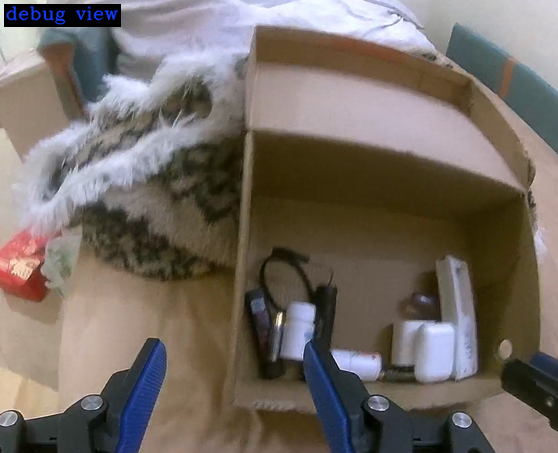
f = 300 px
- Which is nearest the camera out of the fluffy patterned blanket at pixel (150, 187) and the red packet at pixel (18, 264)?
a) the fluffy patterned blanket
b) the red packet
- a) the fluffy patterned blanket
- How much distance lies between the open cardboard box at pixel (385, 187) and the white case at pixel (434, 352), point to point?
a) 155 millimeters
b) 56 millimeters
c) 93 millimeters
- a) 155 millimeters
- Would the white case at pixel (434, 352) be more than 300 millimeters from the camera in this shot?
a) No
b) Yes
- a) No
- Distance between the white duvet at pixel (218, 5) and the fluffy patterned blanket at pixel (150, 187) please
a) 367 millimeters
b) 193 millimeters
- a) 367 millimeters
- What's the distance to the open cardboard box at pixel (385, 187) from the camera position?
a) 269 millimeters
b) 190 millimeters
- a) 269 millimeters
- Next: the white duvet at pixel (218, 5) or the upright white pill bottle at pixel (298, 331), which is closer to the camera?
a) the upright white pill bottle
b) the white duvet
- a) the upright white pill bottle
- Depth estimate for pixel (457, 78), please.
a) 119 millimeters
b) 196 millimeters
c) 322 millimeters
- c) 322 millimeters
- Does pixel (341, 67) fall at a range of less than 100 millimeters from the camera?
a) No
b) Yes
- a) No
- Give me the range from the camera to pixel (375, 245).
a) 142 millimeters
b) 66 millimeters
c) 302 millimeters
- c) 302 millimeters
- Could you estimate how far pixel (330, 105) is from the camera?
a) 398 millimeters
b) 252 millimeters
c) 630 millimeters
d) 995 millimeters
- b) 252 millimeters
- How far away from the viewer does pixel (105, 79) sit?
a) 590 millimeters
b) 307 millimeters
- b) 307 millimeters
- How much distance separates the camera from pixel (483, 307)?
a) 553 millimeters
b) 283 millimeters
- b) 283 millimeters
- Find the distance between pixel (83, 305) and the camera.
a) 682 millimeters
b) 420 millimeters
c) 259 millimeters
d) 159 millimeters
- c) 259 millimeters
